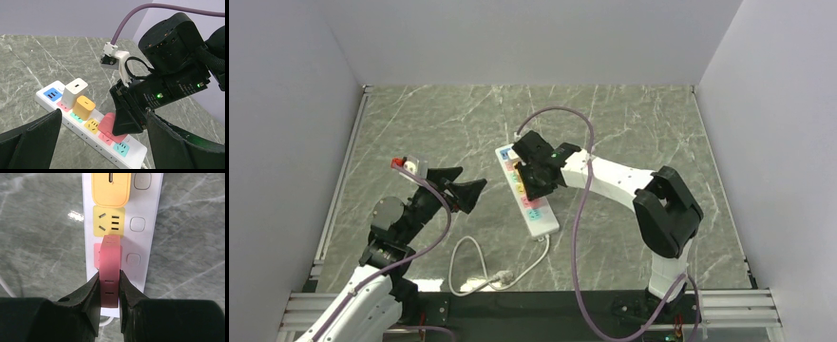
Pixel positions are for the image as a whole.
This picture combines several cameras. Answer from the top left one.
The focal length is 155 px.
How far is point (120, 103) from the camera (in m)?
0.291
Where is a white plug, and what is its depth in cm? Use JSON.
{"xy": [75, 90], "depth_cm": 34.3}
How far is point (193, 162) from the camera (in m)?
0.066
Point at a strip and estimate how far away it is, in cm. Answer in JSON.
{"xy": [102, 148], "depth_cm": 34.5}
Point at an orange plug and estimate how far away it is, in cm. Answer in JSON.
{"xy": [83, 107], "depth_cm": 34.0}
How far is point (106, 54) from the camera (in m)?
0.268
